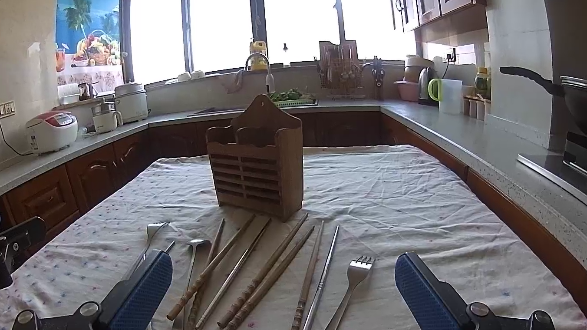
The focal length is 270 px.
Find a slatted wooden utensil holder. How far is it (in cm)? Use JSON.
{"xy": [255, 156], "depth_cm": 39.0}
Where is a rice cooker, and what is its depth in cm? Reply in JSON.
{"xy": [60, 126], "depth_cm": 100.8}
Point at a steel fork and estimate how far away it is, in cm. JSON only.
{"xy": [359, 267], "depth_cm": 26.6}
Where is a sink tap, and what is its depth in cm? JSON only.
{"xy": [268, 79], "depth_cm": 179.4}
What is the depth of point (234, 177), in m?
0.43
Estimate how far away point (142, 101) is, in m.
1.81
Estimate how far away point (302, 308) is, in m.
0.23
